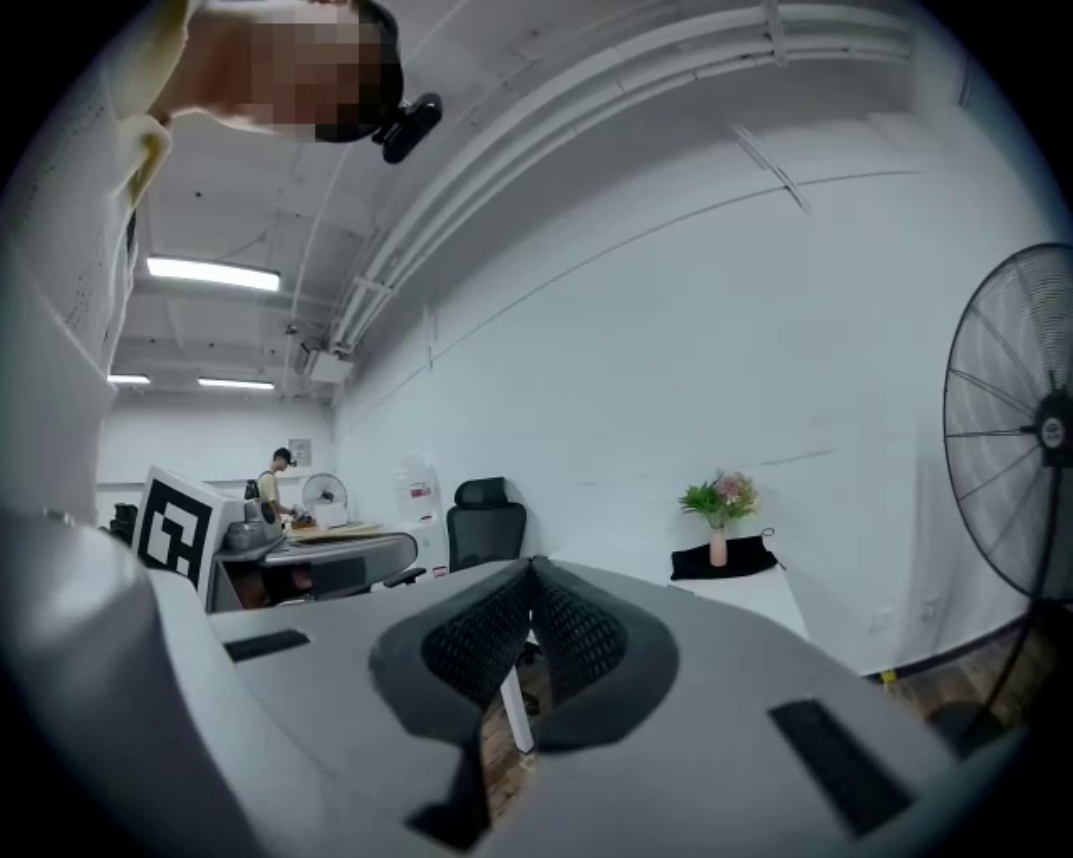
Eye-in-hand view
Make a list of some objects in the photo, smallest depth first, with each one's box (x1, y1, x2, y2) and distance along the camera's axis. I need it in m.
- pink flower bouquet: [679, 471, 759, 530]; 0.636 m
- black cloth bag: [671, 530, 780, 580]; 0.636 m
- pink vase: [709, 528, 728, 568]; 0.678 m
- white fan: [302, 473, 349, 528]; 3.232 m

